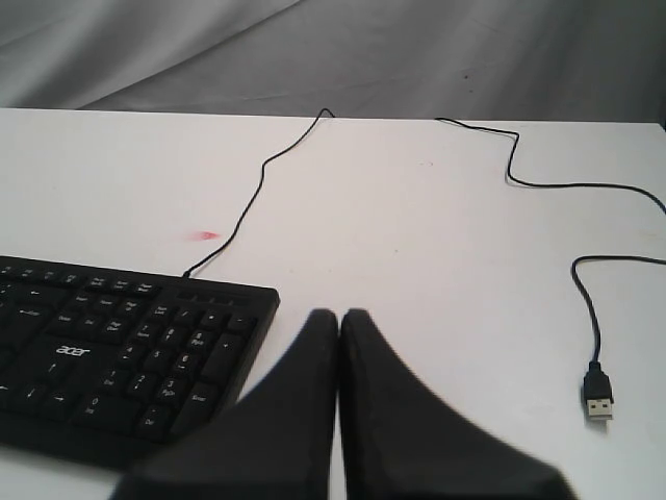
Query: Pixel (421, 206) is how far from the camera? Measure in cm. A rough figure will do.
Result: Pixel (421, 206) sits about 51 cm away.
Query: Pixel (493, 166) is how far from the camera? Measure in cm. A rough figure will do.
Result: Pixel (493, 166) sits about 57 cm away.
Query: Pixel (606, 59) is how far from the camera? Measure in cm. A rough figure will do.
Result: Pixel (606, 59) sits about 112 cm away.
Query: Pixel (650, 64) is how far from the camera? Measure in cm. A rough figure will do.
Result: Pixel (650, 64) sits about 111 cm away.
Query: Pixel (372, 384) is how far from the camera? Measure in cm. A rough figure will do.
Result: Pixel (372, 384) sits about 8 cm away.
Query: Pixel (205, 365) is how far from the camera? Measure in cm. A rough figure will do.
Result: Pixel (205, 365) sits about 31 cm away.
